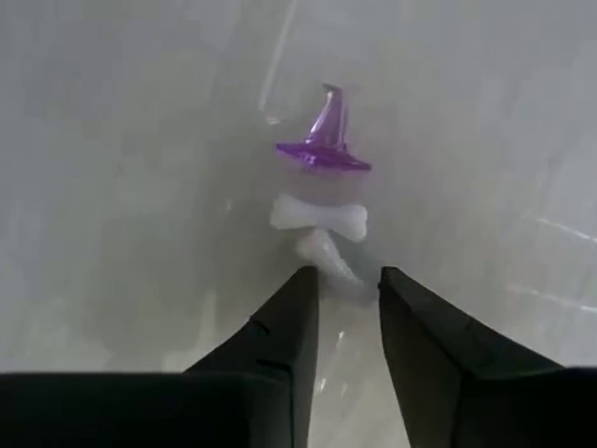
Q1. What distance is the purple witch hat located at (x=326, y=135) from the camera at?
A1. 10.7 cm

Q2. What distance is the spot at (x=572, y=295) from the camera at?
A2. 11.4 cm

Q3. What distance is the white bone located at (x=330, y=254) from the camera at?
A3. 11.1 cm

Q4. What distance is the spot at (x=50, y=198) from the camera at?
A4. 10.8 cm

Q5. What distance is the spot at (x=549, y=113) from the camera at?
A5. 10.7 cm

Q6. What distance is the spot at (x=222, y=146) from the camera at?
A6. 10.7 cm

